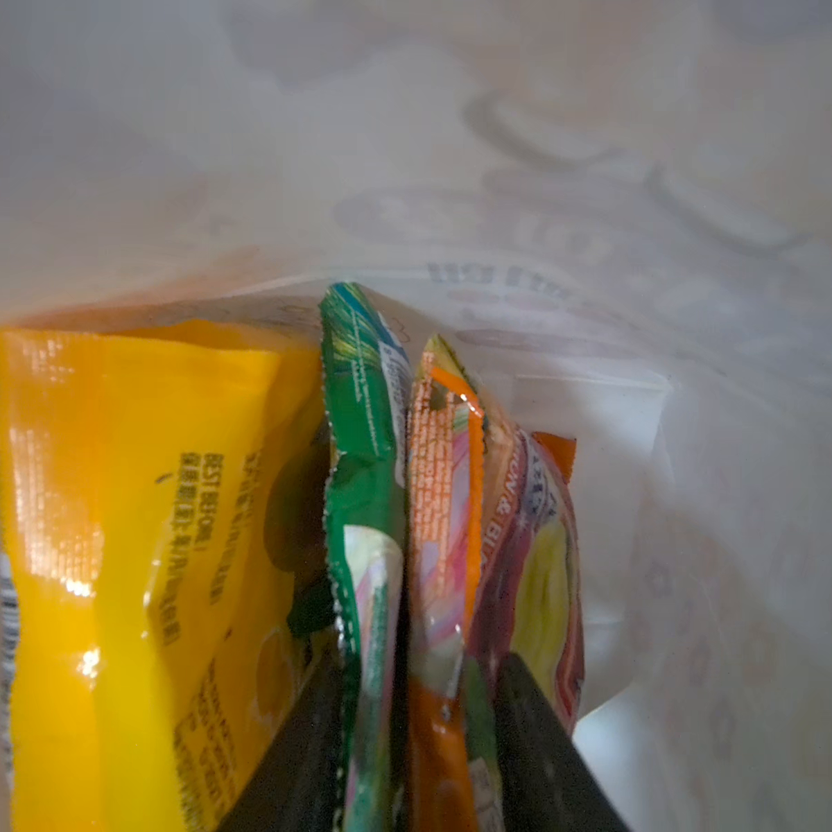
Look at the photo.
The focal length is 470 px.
Which is horizontally closer to the image's right edge, the yellow packet at pixel (165, 446) or the green packet at pixel (364, 362)?

The green packet

If a sheet slid horizontally across the camera's lens and covered the green packet at pixel (364, 362) before the yellow packet at pixel (165, 446), which side did it come in from, left or right?

Right

